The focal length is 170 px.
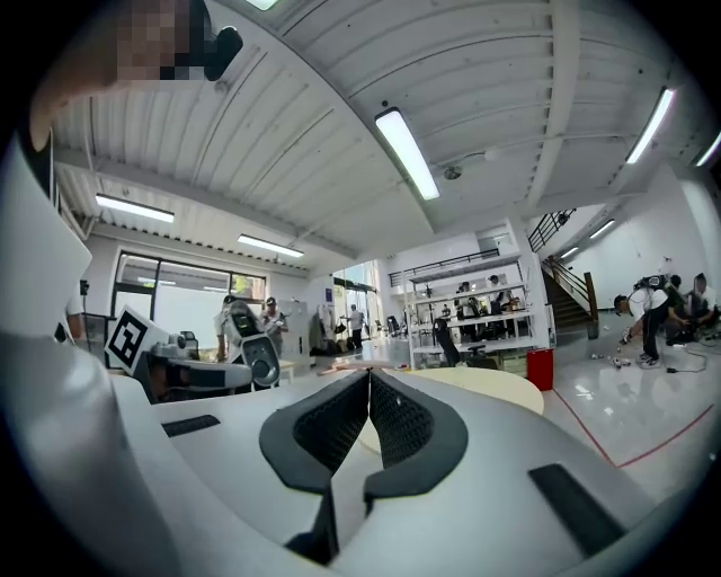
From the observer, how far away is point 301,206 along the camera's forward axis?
226.6 centimetres

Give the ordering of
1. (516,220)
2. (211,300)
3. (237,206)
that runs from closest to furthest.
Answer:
(237,206)
(516,220)
(211,300)

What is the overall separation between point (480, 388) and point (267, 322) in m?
3.039

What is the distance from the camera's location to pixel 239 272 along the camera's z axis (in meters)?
3.607

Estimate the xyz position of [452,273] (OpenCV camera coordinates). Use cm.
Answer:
(143.0, -25.1, 272.3)

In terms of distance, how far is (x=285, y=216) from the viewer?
2422 millimetres

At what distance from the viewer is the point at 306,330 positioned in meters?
4.327

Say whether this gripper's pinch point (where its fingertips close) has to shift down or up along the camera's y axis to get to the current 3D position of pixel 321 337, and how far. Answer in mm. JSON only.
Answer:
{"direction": "down", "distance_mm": 1416}

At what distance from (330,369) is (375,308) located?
10.765ft

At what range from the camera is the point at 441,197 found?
2.329 meters

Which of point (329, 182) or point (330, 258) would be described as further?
point (330, 258)

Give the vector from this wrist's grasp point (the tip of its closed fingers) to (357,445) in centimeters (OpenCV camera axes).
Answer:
(-3.1, 50.9, 37.0)

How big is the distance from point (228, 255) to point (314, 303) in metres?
2.802

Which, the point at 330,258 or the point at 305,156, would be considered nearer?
the point at 305,156

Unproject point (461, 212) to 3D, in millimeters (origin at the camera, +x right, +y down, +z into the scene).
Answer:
(1680, -1367, 2709)

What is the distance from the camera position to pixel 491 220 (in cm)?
252.7

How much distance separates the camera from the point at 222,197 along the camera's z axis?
5.469ft

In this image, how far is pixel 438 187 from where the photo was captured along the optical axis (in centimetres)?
211.2

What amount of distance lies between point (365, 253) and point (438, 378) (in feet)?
10.800

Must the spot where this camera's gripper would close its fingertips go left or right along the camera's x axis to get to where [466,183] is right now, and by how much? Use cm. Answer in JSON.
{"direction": "right", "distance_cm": 140.2}

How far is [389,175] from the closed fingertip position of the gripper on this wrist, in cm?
228.5

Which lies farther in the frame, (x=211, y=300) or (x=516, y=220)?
(x=211, y=300)

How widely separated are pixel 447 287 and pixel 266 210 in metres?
6.966

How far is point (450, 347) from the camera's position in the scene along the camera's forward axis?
77.07 inches

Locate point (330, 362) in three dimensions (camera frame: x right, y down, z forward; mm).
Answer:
(-998, 1973, 4245)

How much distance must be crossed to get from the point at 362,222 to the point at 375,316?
4.351m

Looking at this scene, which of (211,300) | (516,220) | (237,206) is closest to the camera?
(237,206)
